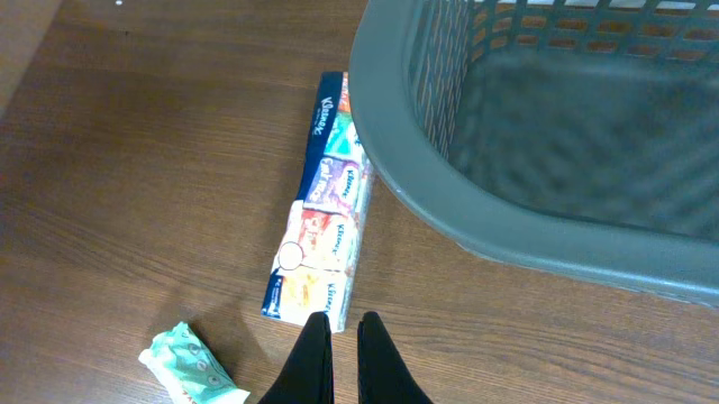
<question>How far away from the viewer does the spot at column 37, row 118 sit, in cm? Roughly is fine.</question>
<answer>around 53 cm</answer>
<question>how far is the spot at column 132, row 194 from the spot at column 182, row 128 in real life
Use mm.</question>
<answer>around 106 mm</answer>
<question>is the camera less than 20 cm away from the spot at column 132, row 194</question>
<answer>no</answer>
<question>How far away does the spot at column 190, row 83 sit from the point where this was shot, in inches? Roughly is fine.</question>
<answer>around 20 in</answer>
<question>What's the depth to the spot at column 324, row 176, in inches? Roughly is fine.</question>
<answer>around 14 in</answer>
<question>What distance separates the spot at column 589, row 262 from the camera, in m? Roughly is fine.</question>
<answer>around 0.10 m</answer>
